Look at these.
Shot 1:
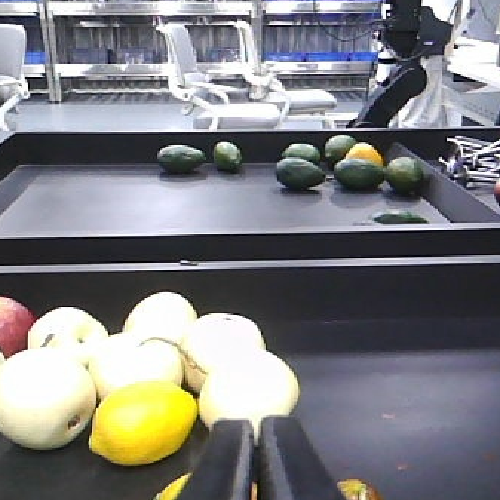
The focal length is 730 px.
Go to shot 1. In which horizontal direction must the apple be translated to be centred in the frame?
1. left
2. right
2. right

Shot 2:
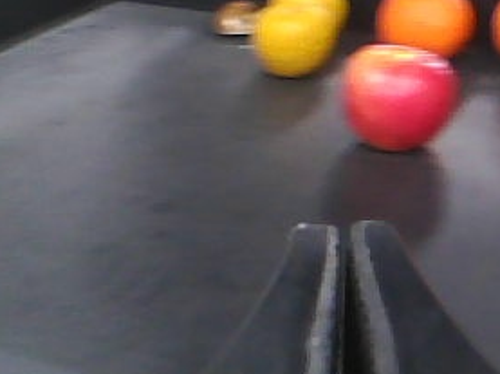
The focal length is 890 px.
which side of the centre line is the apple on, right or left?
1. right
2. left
1. right

